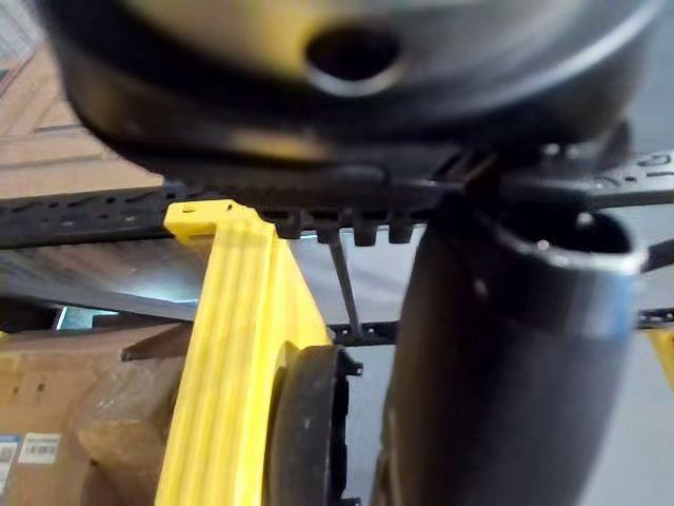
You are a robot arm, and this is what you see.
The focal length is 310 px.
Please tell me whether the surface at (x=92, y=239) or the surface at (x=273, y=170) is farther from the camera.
surface at (x=92, y=239)
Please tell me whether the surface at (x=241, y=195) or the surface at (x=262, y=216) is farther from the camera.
surface at (x=262, y=216)
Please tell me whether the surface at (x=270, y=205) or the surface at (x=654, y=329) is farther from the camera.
surface at (x=654, y=329)
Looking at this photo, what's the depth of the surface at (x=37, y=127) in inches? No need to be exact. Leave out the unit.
23
